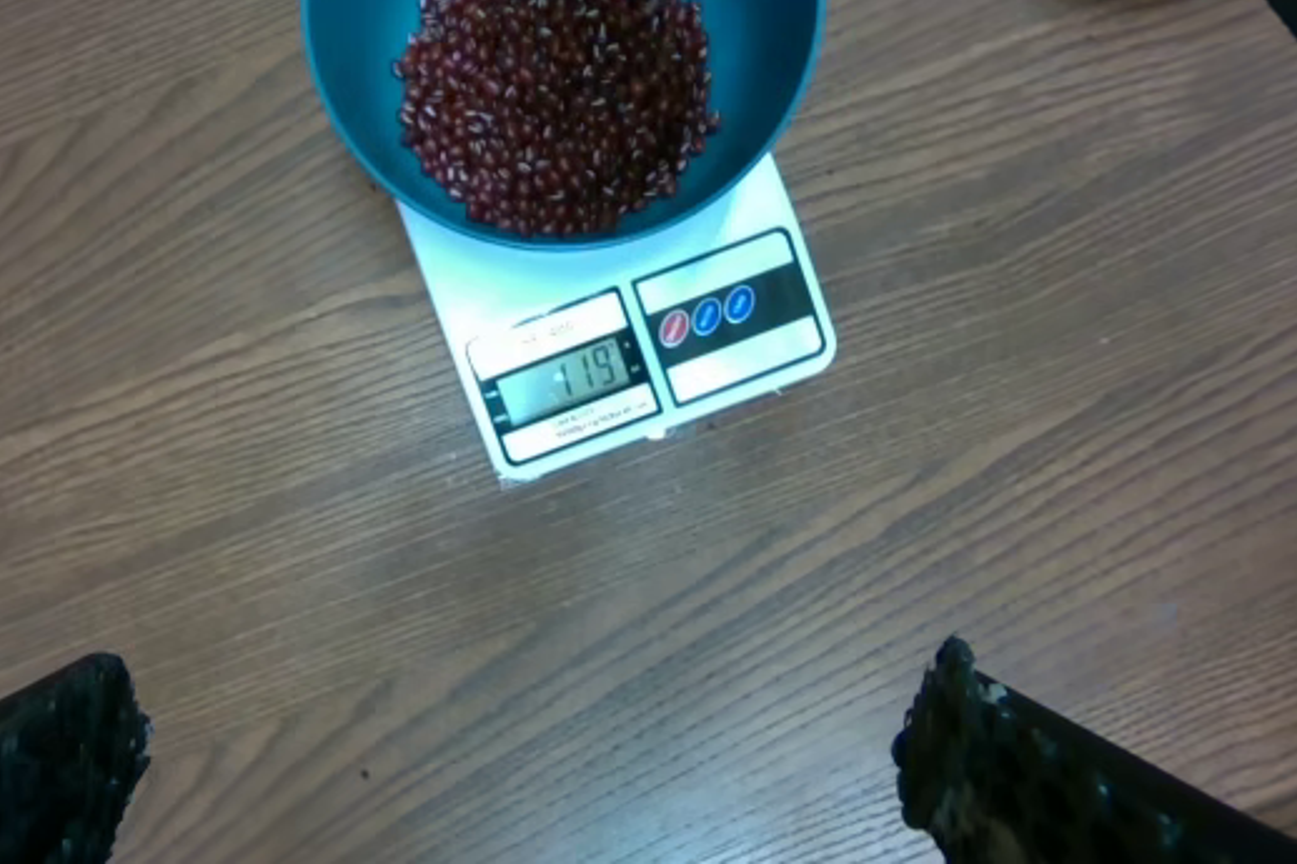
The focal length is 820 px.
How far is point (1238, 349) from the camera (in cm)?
35.0
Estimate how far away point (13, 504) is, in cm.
35.7
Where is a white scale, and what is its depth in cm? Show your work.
Position in the image: (617, 339)
Edges: (450, 348), (800, 231)
Size in pixels = √((800 − 450)² + (348 − 231)²) = 369 px
True size ≈ 15.2 cm
Depth = focal length × true size ÷ size in pixels = 820 × 15.2 ÷ 369 = 33.8 cm
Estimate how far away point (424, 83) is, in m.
0.310
